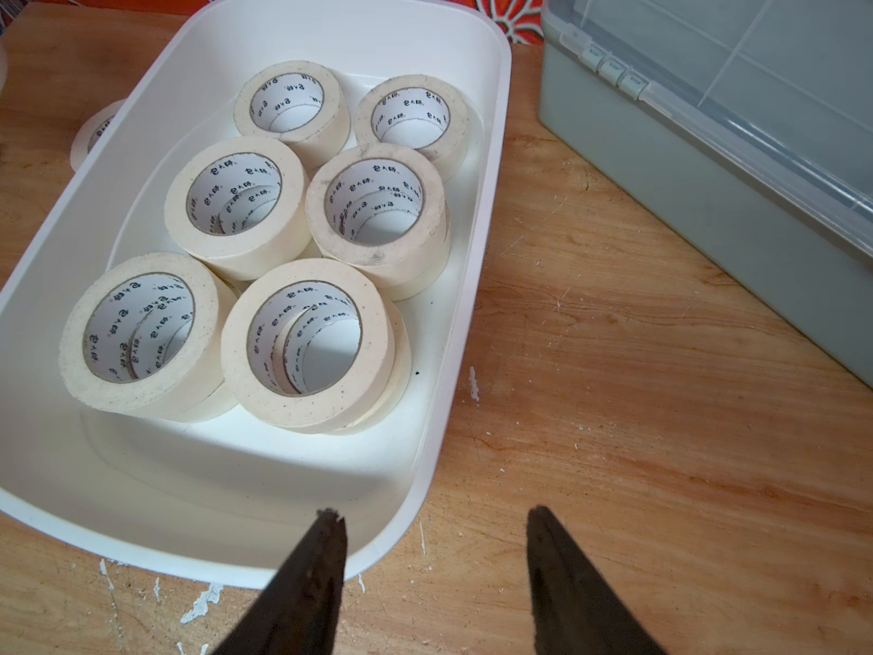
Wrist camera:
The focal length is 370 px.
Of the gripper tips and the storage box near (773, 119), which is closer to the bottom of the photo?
The gripper tips are nearer the bottom of the photo than the storage box near (773, 119).
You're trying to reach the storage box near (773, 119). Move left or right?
Right, that's it.
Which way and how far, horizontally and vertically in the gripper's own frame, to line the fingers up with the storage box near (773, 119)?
Shift 8.6 in right and 3.5 in up.
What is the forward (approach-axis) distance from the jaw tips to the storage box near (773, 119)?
Something like 8.1 in.
